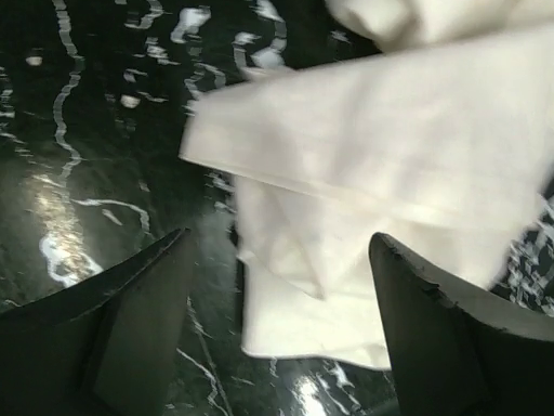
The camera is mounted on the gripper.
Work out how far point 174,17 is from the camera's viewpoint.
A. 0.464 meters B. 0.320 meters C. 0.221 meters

C. 0.221 meters

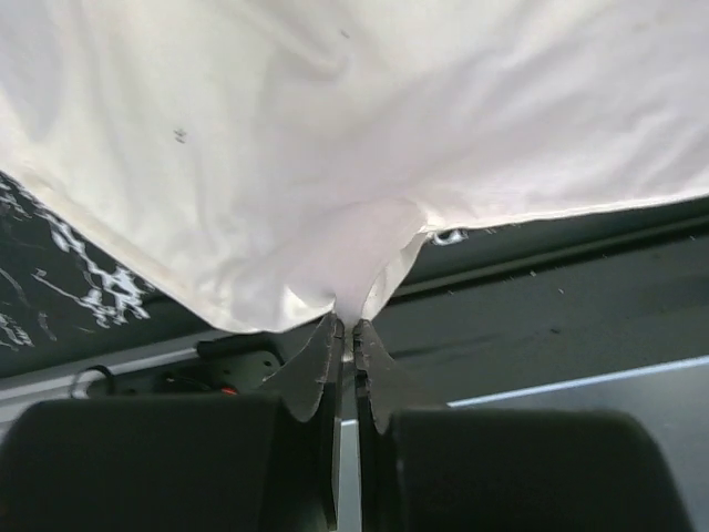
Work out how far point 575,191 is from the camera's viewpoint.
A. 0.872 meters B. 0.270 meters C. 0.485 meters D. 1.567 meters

B. 0.270 meters

